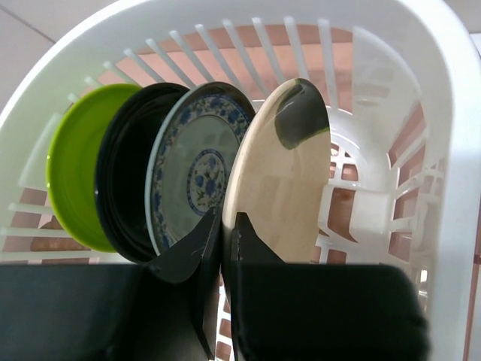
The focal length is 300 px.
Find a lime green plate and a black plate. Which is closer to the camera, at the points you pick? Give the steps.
Lime green plate: pixel (76, 177), depth ≈ 22.6 cm
Black plate: pixel (124, 192), depth ≈ 20.5 cm
Depths: 20.5 < 22.6
Closer: black plate
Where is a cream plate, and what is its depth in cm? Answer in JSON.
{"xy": [285, 189], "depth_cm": 18.5}
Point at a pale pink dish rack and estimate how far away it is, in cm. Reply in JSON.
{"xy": [440, 128], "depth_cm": 12.1}
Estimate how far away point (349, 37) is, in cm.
17.8
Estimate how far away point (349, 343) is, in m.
0.029
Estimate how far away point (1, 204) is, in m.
0.246
